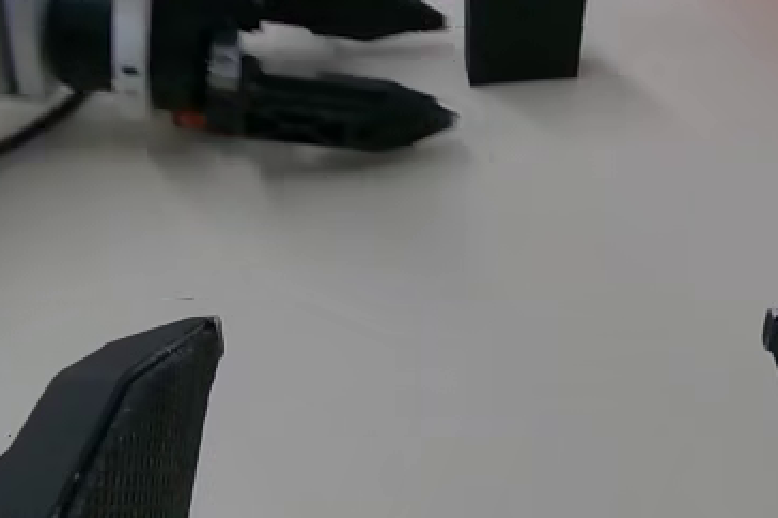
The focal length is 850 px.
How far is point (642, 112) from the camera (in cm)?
33.6
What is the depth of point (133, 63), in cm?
28.6
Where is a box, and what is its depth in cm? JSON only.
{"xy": [526, 7], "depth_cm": 31.9}
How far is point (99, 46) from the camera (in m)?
0.291
